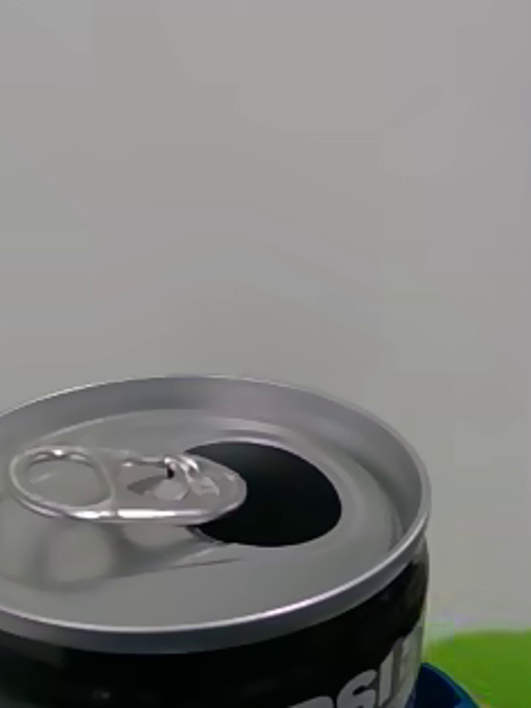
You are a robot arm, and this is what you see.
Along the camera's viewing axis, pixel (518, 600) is 758 millimeters out.
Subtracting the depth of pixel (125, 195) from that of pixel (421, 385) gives 156 millimeters.
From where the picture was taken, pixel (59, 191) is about 485 millimeters away.
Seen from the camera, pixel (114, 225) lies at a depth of 506 millimeters.
